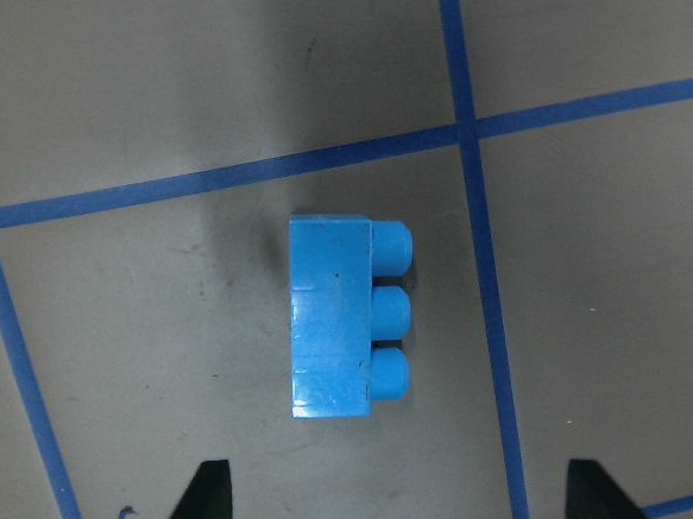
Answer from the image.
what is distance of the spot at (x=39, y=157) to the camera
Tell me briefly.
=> Maybe 10.1 in.
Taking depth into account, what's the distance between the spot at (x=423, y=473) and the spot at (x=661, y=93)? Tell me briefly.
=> Just about 9.1 in.
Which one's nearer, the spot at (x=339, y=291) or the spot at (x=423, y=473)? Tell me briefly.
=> It's the spot at (x=339, y=291).
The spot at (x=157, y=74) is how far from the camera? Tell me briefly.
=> That's 10.1 in.
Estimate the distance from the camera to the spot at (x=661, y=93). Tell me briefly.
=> I'd estimate 10.8 in.
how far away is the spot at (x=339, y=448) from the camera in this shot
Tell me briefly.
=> It's roughly 11.5 in from the lens.
